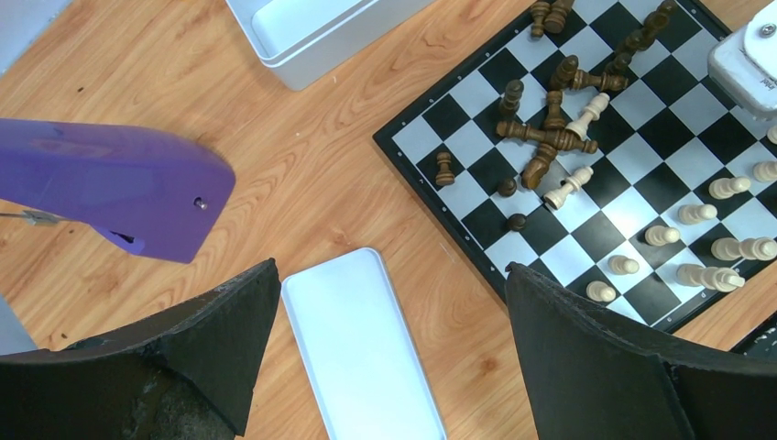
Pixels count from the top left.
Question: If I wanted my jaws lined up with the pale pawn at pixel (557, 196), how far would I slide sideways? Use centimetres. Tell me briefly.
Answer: It's 13.0 cm right.

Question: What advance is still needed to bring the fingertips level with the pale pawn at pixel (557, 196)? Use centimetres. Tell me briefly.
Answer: The pale pawn at pixel (557, 196) is 13.6 cm ahead.

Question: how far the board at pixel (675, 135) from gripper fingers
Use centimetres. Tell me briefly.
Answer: My estimate: 29.8 cm.

